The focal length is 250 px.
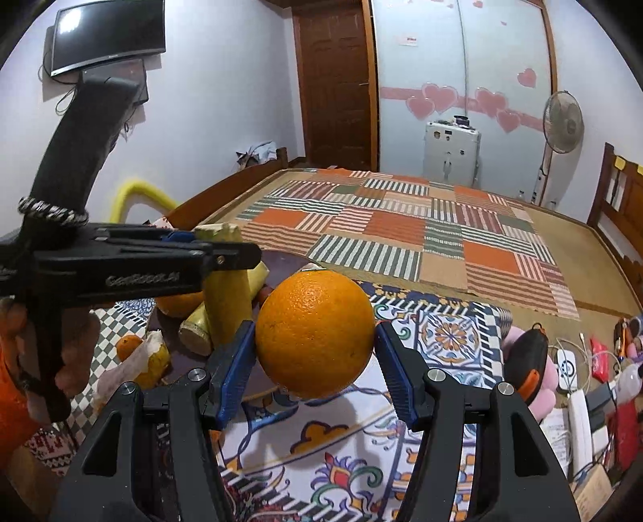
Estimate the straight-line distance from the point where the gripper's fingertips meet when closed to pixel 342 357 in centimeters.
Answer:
3.7

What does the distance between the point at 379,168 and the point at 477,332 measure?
196.5 centimetres

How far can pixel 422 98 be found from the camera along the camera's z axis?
4.644 ft

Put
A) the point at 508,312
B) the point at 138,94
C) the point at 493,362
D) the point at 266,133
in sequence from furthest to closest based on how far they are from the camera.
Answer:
the point at 266,133 → the point at 138,94 → the point at 508,312 → the point at 493,362

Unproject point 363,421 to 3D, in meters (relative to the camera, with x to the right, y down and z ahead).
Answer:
(0.035, 0.109, 0.149)

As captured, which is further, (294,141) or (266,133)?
(294,141)

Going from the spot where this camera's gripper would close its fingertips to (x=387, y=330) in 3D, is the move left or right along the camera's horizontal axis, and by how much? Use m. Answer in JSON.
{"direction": "right", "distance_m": 0.030}

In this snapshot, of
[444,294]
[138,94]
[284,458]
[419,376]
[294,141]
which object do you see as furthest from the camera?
[294,141]

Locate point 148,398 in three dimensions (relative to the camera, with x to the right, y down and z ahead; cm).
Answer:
(-5.5, 4.4, 6.1)

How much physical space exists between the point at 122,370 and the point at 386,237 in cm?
66.6

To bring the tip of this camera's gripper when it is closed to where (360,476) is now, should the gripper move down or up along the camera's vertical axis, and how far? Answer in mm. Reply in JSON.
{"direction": "down", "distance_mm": 99}

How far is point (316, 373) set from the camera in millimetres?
92

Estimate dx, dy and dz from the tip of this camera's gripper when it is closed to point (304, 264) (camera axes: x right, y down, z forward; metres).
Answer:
(-0.011, -0.039, 0.138)

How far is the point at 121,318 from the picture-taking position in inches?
9.58

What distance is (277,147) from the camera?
229.4 centimetres

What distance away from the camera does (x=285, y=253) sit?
0.930 feet

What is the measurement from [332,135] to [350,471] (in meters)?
2.76

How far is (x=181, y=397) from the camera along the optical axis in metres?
0.06

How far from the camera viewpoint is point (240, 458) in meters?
0.13

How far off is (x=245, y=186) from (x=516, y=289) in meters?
1.09

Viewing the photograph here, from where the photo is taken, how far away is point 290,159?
101.39 inches

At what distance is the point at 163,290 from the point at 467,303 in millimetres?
264

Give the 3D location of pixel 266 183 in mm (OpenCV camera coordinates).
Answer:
(-228, -403, 1144)

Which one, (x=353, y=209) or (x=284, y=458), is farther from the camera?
(x=353, y=209)

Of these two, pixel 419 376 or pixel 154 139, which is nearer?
pixel 419 376

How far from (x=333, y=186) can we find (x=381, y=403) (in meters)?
0.98

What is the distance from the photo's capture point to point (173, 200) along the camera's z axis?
1.32 m
